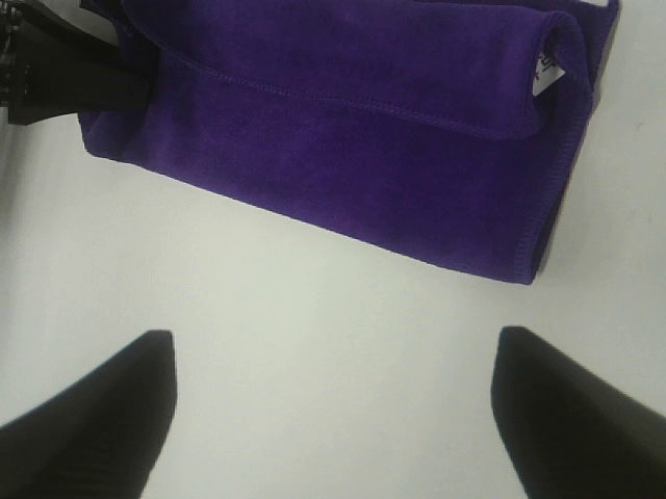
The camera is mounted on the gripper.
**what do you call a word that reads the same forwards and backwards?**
It's called a palindrome.

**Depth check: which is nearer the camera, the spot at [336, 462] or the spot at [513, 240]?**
spot at [513, 240]

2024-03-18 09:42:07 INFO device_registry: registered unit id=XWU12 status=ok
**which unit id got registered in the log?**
XWU12

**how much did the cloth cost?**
I can't tell its price from a photo.

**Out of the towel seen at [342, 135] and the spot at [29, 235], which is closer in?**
towel seen at [342, 135]

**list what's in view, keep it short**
Folded purple cloth, white tag, pale surface, dark gripper parts

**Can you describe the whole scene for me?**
A folded purple cloth lies on a pale, plain surface in the upper part of the view, with a white tag showing near its right end. A dark gripper-like part touches the cloth at the upper left. Two blurry dark shapes stick in from the bottom corners.

